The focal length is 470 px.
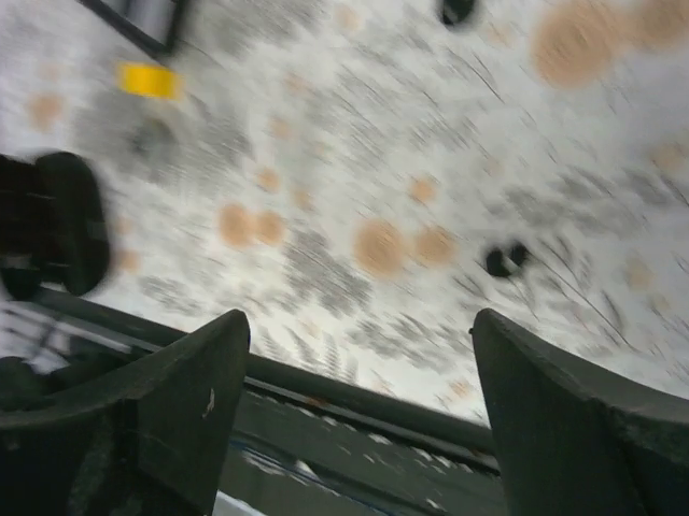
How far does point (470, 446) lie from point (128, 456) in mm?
286

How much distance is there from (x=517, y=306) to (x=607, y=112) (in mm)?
120

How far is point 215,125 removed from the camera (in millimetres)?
411

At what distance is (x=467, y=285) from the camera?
29.8 cm

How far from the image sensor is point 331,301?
1.195ft

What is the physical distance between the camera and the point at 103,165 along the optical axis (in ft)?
1.709

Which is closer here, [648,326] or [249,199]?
[648,326]

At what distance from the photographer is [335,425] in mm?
376

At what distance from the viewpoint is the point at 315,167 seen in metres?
0.356

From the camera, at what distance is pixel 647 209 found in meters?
0.237

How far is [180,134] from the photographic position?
0.440m

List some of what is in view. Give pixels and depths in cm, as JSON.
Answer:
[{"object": "case", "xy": [69, 220], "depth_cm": 19.6}]

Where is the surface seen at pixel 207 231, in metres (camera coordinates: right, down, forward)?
(-0.127, -0.024, 0.436)

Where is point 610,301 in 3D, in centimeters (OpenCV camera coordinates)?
(14.8, 2.4, 25.2)

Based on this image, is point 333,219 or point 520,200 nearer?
point 520,200

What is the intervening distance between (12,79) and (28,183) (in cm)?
55.7

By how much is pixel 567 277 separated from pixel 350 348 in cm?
16.8

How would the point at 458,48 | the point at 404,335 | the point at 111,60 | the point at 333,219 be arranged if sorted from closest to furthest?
1. the point at 458,48
2. the point at 404,335
3. the point at 333,219
4. the point at 111,60
